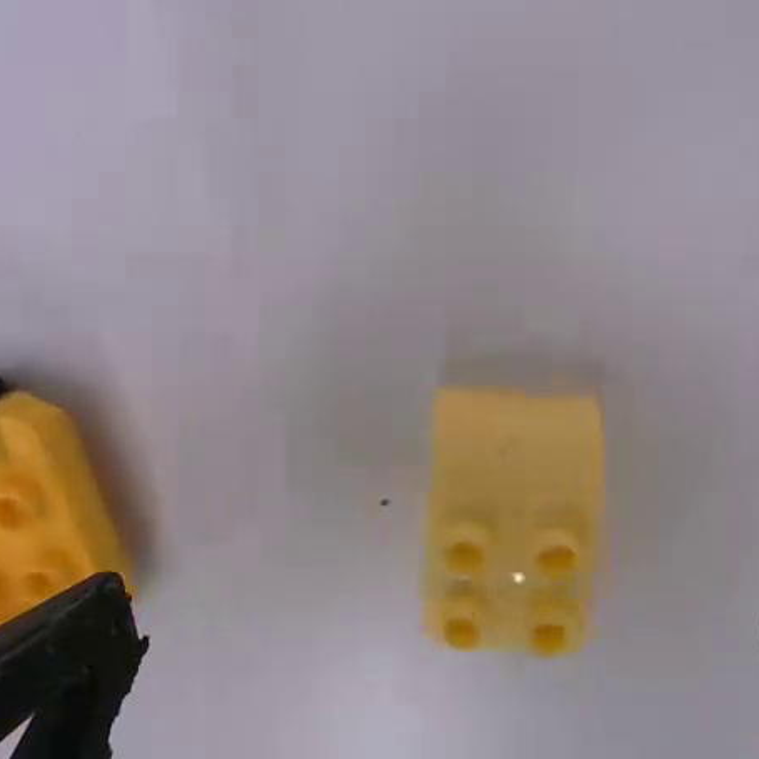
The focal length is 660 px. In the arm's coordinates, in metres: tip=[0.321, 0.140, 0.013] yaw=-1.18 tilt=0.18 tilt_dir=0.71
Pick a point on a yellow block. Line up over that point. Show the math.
Yellow block: pixel (517, 484)
Going straight down, the gripper lands at: (459, 520)
Error right in the image ~ 0.010 m
Error up in the image ~ 0.006 m
Image right, in the arm's axes = (cos(yaw), sin(yaw)) = (cos(-1.18), sin(-1.18)) = (0.381, -0.925)
Image up, in the arm's axes = (-sin(yaw), cos(yaw)) = (0.925, 0.381)
Move = error right * image right + error up * image up = 0.010 * (0.381, -0.925) + 0.006 * (0.925, 0.381) = (0.009, -0.007) m
Target = tip + move = (0.321, 0.140) + (0.009, -0.007) = (0.330, 0.133) m
Length of the move = sqrt(0.009**2 + (-0.007)**2) = 0.011 m
Already lined up (within 0.02 m)? 0.011 < 0.02, so yes
